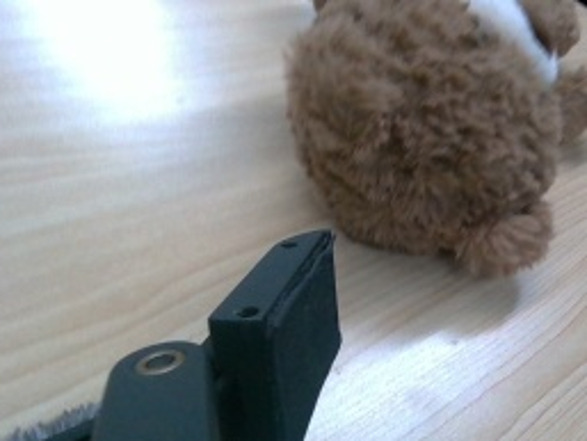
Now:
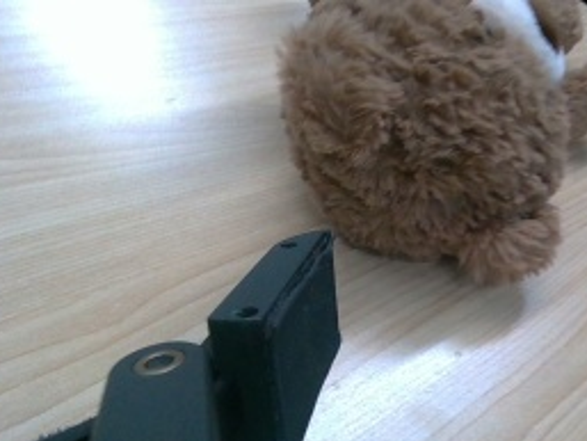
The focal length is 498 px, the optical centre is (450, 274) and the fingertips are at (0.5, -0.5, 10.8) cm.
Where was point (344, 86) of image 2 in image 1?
[347, 88]
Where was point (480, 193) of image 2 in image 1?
[476, 189]
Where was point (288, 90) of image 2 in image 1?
[294, 91]
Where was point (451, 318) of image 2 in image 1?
[448, 309]
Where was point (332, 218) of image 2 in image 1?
[335, 212]
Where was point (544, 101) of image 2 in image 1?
[537, 102]
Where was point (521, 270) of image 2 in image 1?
[515, 263]
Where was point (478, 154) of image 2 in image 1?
[473, 152]
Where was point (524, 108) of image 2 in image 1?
[517, 109]
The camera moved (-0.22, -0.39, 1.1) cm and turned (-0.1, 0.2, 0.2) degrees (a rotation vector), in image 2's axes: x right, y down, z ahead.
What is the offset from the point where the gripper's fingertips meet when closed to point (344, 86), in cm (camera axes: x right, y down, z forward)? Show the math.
Match in image 1: (347, 88)
Lens distortion: small
Without the rotation = (347, 88) rotated by (0.1, -0.2, -0.2) degrees = (344, 87)
Shift in y = 87 − 86 = 1 px, too small to triangulate
Estimated depth ≈ 18.8 cm
Right of the camera = (x − centre x) × depth / focal length = (344 − 450) × 18.8 / 498 = -4.0 cm
Down from the camera = (y − centre y) × depth / focal length = (86 − 274) × 18.8 / 498 = -7.1 cm
Offset = (right, down, depth) − fingertips = (-4.0, -7.1, 18.8) − (0.5, -0.5, 10.8) = (-4.5, -6.6, 8.0) cm
Between the fingers? no
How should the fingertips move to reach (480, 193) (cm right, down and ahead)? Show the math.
Match in image 1: (476, 189)
Lens distortion: small
Without the rotation = (476, 189) rotated by (0.1, -0.2, -0.2) degrees = (474, 188)
Shift in x = 474 − 480 = -6 px, too small to triangulate
Estimated depth ≈ 21.2 cm
Right of the camera = (x − centre x) × depth / focal length = (480 − 450) × 21.2 / 498 = 1.3 cm
Down from the camera = (y − centre y) × depth / focal length = (193 − 274) × 21.2 / 498 = -3.4 cm
Offset = (right, down, depth) − fingertips = (1.3, -3.4, 21.2) − (0.5, -0.5, 10.8) = (0.8, -2.9, 10.4) cm
Between the fingers? no
